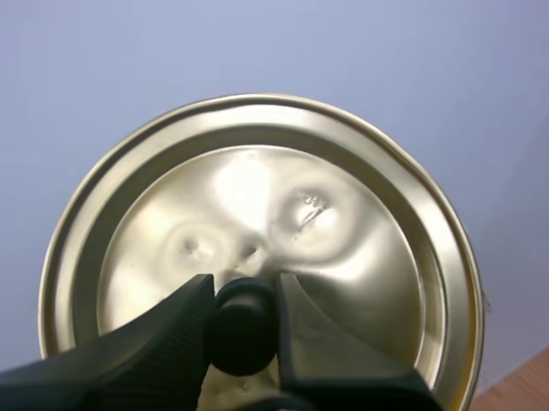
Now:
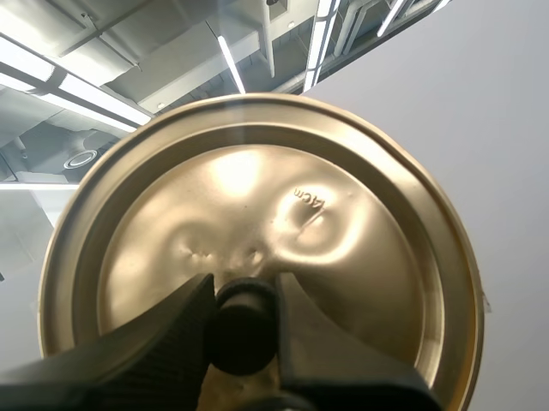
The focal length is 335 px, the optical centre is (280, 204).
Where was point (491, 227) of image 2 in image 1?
[377, 77]
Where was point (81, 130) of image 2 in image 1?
out of view
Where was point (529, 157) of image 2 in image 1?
out of view
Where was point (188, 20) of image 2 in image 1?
out of view
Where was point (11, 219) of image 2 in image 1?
out of view
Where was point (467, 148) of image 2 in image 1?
out of view
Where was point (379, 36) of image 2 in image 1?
out of view
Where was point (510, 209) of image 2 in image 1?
[398, 55]
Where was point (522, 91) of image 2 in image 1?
out of view
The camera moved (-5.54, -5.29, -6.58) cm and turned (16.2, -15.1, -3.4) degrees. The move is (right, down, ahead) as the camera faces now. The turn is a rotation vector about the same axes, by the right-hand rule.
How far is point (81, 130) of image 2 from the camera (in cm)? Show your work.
Match in image 1: out of view, so can't triangulate
Estimated depth ≈ 331.4 cm
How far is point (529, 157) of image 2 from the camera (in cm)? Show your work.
Match in image 1: out of view, so can't triangulate
Estimated depth ≈ 39.5 cm
